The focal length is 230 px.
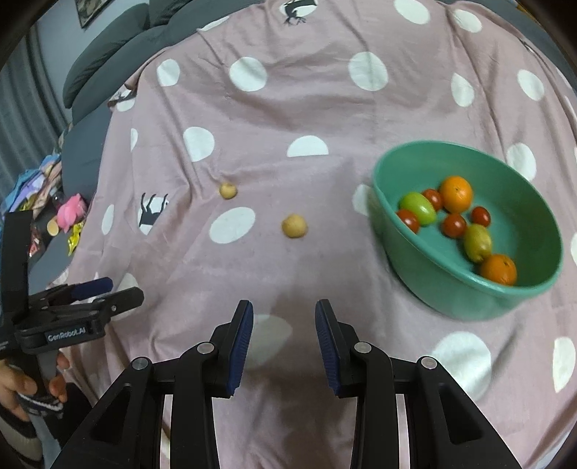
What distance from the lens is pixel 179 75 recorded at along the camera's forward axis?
32.5 centimetres

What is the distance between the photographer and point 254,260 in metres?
0.245

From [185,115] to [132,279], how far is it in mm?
305

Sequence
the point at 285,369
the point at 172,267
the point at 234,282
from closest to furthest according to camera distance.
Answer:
the point at 285,369 < the point at 234,282 < the point at 172,267

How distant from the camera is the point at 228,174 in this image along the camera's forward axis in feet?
1.151

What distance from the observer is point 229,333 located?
0.085m

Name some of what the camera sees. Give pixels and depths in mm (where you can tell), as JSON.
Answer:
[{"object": "pink toy", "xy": [72, 209]}, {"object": "pink blanket", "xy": [287, 107], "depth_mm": 336}, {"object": "green bowl", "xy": [535, 289]}]

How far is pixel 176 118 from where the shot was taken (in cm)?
34.8

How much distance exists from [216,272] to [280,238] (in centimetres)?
8.3

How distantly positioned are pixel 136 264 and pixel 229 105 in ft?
1.021

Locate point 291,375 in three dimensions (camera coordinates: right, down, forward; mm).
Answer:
(3, 99, 136)

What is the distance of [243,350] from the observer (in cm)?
8.3

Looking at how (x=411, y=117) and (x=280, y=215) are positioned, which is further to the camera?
(x=411, y=117)

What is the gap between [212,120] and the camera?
1.188 ft

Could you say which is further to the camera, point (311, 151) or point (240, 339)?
point (311, 151)

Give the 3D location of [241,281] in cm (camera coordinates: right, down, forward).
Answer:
(-4.9, 4.8, 22.6)

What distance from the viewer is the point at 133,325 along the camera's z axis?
0.183 m

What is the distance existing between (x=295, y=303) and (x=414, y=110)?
37.5 centimetres
